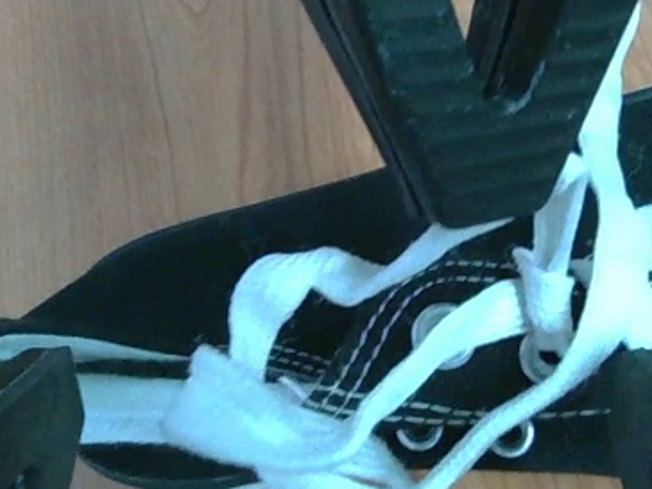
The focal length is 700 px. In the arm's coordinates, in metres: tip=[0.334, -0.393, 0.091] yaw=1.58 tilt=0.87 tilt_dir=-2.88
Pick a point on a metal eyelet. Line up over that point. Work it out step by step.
Metal eyelet: pixel (418, 439)
Where the gripper would land: (375, 401)
Offset right in the picture ~ 0.004 m
Offset up in the picture ~ -0.006 m
Picture right, in the arm's axes = (cos(yaw), sin(yaw)) = (cos(1.58), sin(1.58)) = (-0.009, 1.000)
Picture up, in the arm's axes = (-sin(yaw), cos(yaw)) = (-1.000, -0.009)
Move = offset right * picture right + offset up * picture up = 0.004 * (-0.009, 1.000) + (-0.006) * (-1.000, -0.009) = (0.006, 0.004) m
Goal = tip + move = (0.334, -0.393) + (0.006, 0.004) = (0.340, -0.389) m
Distance to move = sqrt(0.006**2 + 0.004**2) = 0.007 m
Lined up to begin with (within 0.02 m)? 0.007 < 0.02, so yes
